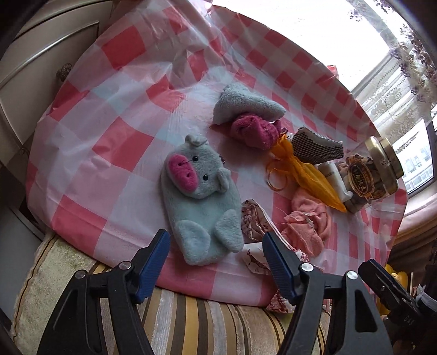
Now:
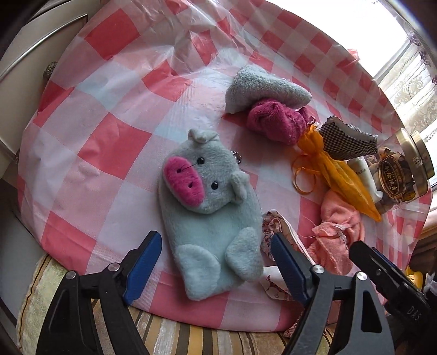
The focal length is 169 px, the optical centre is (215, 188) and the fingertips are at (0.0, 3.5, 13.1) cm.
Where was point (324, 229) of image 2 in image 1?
[293, 216]
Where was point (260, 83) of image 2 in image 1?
[242, 100]
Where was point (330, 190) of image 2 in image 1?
[300, 188]
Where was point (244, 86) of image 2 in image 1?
[229, 102]
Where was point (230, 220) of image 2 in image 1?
[216, 205]
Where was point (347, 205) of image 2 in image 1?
[314, 198]
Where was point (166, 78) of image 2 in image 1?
[165, 91]
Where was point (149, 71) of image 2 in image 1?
[151, 84]
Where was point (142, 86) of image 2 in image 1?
[146, 97]
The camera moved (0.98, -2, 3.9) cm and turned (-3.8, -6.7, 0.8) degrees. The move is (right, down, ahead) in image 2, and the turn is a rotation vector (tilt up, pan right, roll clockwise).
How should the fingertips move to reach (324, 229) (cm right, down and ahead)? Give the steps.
In image 1: (293, 216)
Lens distortion: too large to triangulate
Estimated depth ≈ 13.8 cm
Right of the camera ≈ 10.7 cm
Down from the camera ≈ 4.0 cm
Offset = (right, down, depth) - fingertips = (10.7, 4.0, 13.8) - (0.0, 3.5, 13.1) = (10.7, 0.5, 0.7) cm
Would the fingertips close on that exact spot? no
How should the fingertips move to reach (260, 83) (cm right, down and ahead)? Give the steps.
In image 1: (242, 100)
Lens distortion: too large to triangulate
Estimated depth ≈ 15.7 cm
Right of the camera ≈ 5.0 cm
Down from the camera ≈ -11.7 cm
Offset = (right, down, depth) - fingertips = (5.0, -11.7, 15.7) - (0.0, 3.5, 13.1) = (5.0, -15.2, 2.6) cm
Would the fingertips close on that exact spot? no
